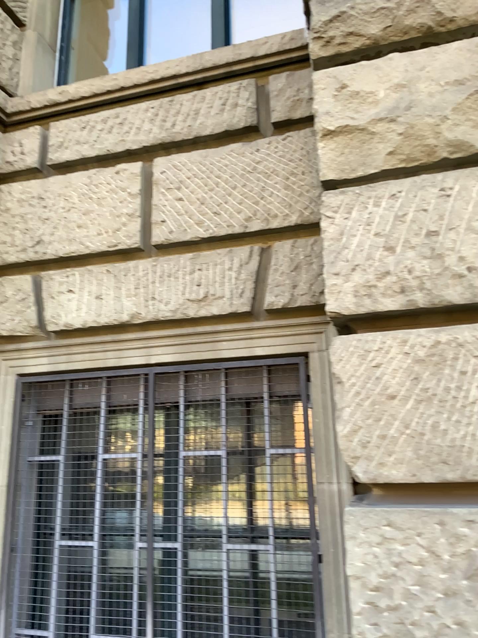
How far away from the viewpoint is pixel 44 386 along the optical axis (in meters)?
2.57

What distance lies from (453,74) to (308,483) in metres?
1.55

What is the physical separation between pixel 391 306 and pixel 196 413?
105 cm

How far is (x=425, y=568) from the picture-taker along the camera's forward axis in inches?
55.8

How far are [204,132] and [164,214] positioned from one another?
1.42 feet

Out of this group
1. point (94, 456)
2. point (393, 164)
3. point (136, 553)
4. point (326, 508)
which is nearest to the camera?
point (393, 164)

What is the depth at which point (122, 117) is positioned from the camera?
8.61 feet

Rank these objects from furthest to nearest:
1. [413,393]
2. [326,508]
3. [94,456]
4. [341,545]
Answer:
[94,456] → [326,508] → [341,545] → [413,393]

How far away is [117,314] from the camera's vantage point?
235 centimetres

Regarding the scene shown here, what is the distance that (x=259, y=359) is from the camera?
2.25m

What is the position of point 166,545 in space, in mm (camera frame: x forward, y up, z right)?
(2205, -976, -298)

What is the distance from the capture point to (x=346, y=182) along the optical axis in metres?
1.83

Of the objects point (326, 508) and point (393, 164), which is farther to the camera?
point (326, 508)

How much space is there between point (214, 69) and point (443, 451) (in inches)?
77.8

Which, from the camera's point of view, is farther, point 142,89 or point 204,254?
point 142,89

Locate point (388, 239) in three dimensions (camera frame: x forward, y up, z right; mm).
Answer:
(1678, 232, 479)

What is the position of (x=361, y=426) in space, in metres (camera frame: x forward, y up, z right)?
(1.57, -0.34, 0.37)

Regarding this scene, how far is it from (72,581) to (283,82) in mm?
2408

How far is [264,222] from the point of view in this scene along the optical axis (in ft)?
7.39

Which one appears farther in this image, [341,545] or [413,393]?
[341,545]

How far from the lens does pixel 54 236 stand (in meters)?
2.56

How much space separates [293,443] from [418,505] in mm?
699

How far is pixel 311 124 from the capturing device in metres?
2.35
